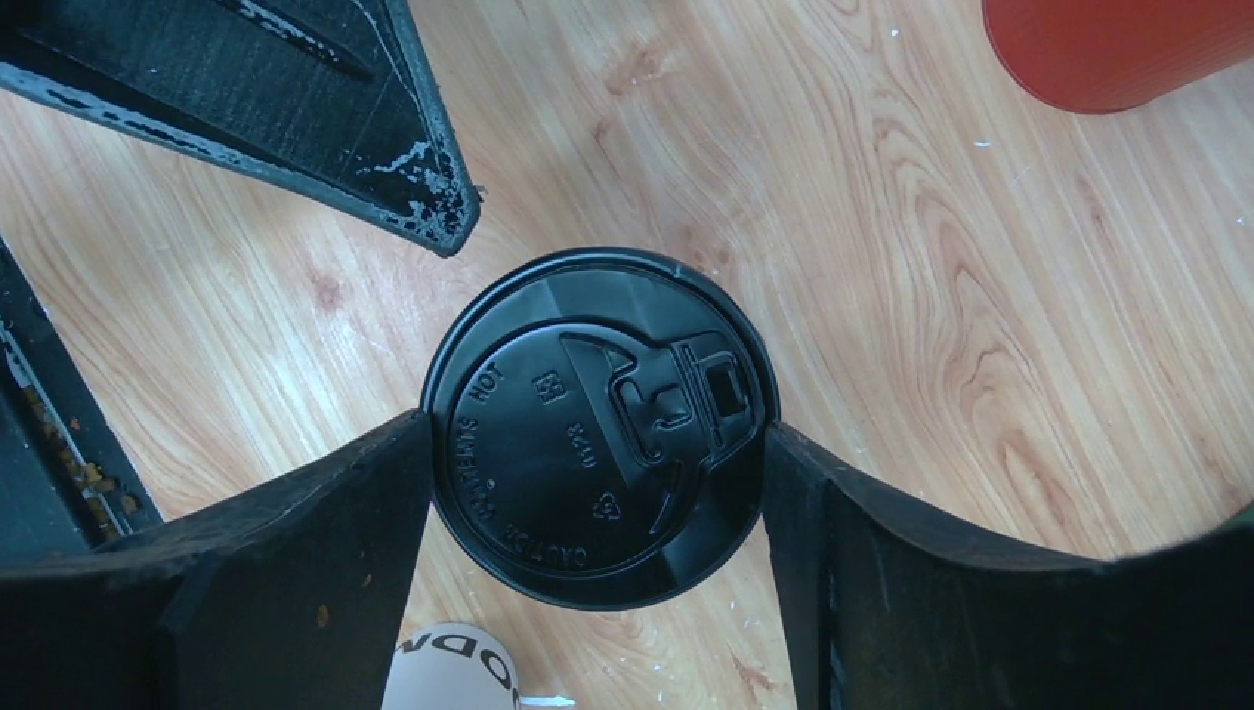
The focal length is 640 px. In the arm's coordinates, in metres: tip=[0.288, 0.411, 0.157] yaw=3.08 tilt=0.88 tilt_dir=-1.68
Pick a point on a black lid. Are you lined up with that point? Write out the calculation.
Black lid: pixel (602, 400)
Spot straight below the gripper: (595, 428)
Offset right in the picture ≈ 0.003 m
Offset up in the picture ≈ 0.007 m
Picture right, in the arm's axes = (cos(yaw), sin(yaw)) = (cos(3.08), sin(3.08)) = (-0.998, 0.062)
Picture up, in the arm's axes = (-sin(yaw), cos(yaw)) = (-0.062, -0.998)
Move = offset right × picture right + offset up × picture up = 0.003 × (-0.998, 0.062) + 0.007 × (-0.062, -0.998) = (-0.003, -0.007) m
New position = tip + move = (0.288, 0.411) + (-0.003, -0.007) = (0.285, 0.404) m
Length of the move = √((-0.003)² + (-0.007)²) = 0.008 m
Lined up (within 0.02 m)? 0.008 < 0.02, so yes
